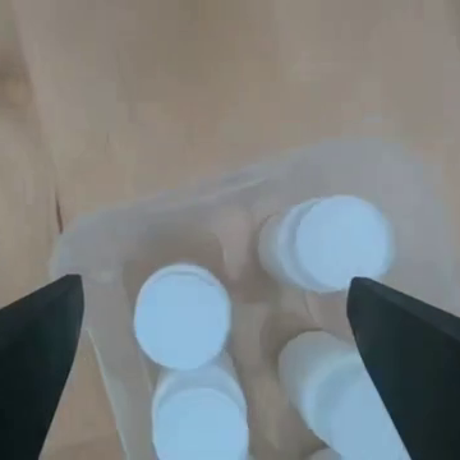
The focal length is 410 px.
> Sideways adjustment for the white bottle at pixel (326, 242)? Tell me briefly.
Probably 45 mm right.
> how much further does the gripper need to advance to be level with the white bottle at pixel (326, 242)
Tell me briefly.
Looks like 47 mm.
